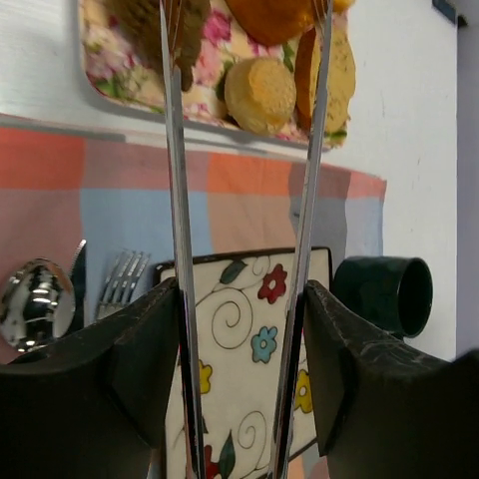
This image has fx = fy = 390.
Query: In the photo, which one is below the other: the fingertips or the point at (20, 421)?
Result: The point at (20, 421)
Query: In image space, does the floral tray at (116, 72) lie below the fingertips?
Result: No
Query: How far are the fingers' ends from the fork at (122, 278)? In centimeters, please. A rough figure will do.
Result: ~15 cm
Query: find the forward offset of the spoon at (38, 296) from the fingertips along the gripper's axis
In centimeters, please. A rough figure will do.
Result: ~3 cm
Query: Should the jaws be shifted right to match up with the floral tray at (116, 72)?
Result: No
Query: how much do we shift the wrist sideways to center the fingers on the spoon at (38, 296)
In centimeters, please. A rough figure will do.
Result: Left: 12 cm
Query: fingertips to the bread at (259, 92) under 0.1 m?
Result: No
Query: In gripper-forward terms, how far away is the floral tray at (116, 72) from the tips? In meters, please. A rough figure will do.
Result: ~0.18 m
